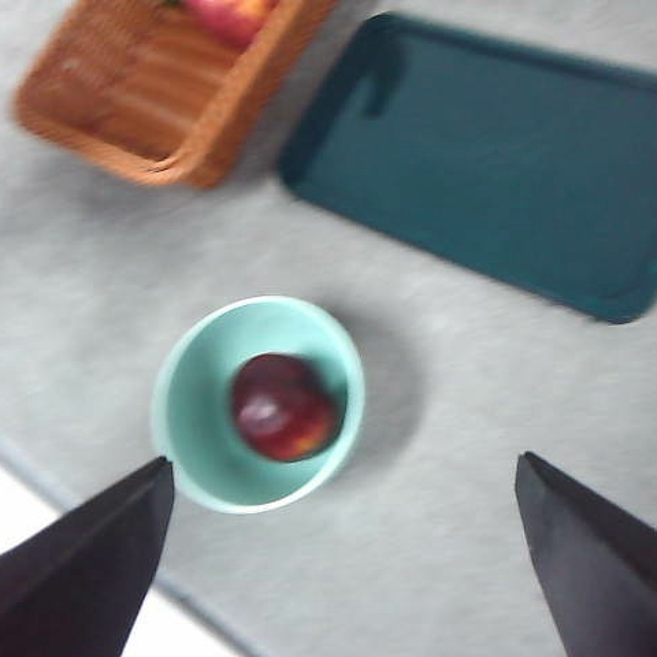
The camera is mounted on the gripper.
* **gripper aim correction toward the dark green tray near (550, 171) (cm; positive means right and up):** [13, 2]
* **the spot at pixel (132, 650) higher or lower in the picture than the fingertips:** lower
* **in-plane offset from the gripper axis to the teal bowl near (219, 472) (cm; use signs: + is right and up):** [-7, -13]
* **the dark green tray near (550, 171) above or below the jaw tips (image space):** above
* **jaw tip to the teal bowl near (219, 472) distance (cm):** 23
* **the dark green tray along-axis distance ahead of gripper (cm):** 29
